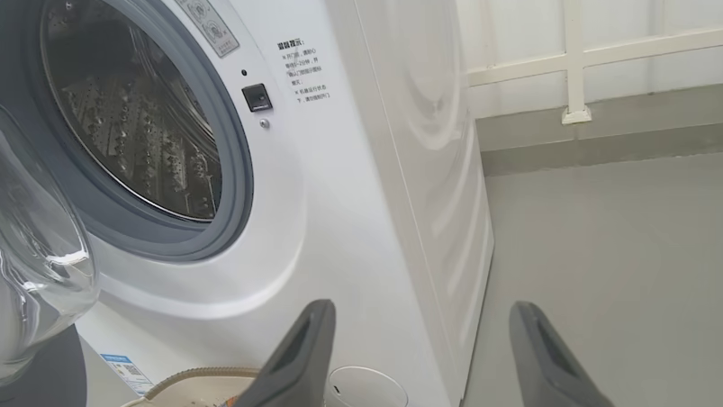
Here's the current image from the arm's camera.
> Tell me how far into the scene the spot at (x=673, y=53) sits, measured from the camera. Report lengths in millimetres. Answer in JSON.
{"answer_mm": 1024}
> Checking: how far is the spot at (x=43, y=85) from my camera right now, in millimetres? Answer in JSON.
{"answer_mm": 555}
> Distance from the spot at (x=673, y=53) to the spot at (x=591, y=178), in millimetres? Answer in JSON.
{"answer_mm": 404}
> Compute the depth difference, the spot at (x=591, y=178) minus the spot at (x=245, y=170). Report lengths in millimetres. Answer in JSON.
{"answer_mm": 516}
> am i right that the spot at (x=419, y=81) is further from camera than the spot at (x=168, y=214)
Answer in JSON.
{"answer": false}
> How far is the spot at (x=419, y=81) located from the spot at (x=43, y=85), in millimetres? Answer in JSON.
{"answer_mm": 440}
